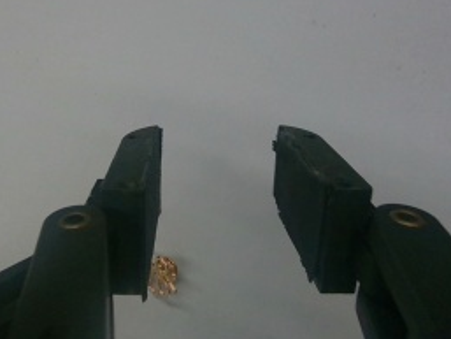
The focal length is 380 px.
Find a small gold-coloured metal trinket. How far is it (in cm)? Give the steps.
Position in the image: (165, 274)
Edge pixels: (161, 298), (167, 256)
Apparent size = √((167 − 161)² + (298 − 256)²) = 42 px
Real size ≈ 1.7 cm
Distance from the camera = focal length × real size ÷ apparent size = 380 × 1.7 ÷ 42 = 15.4 cm
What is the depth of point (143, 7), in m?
0.24
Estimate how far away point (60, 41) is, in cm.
23.5
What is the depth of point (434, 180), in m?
0.17
